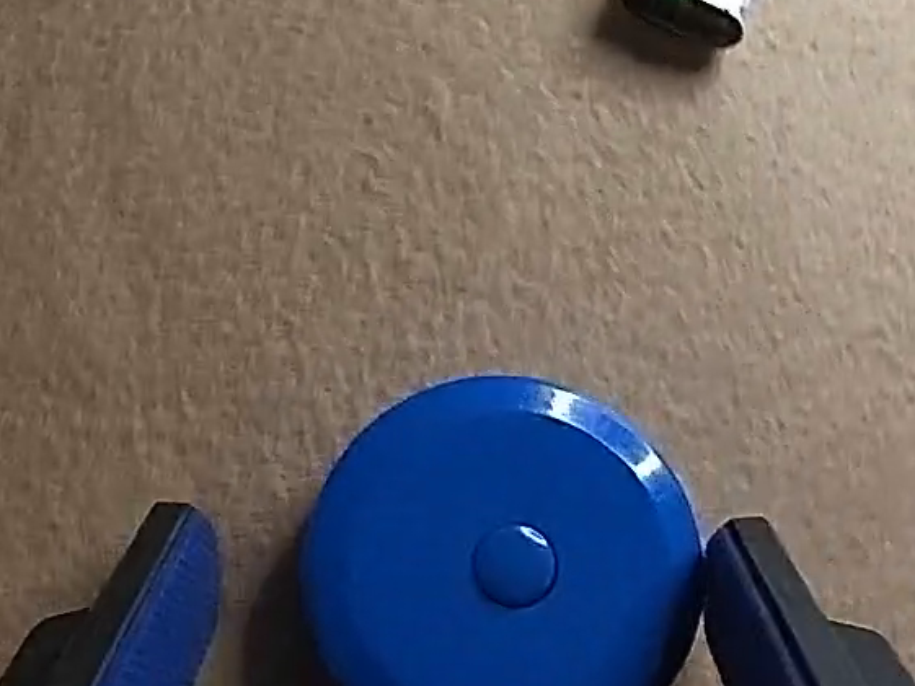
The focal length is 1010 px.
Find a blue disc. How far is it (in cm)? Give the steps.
Pixel: (496, 545)
Edge pixels: (302, 573), (697, 573)
Apparent span = 697 - 302 = 395 px
True span ≈ 4.6 cm
Distance = focal length * true span / apparent span = 1010 * 4.6 / 395 = 11.8 cm
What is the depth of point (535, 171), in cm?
15.8
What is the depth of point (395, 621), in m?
0.11
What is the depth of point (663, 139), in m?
0.17
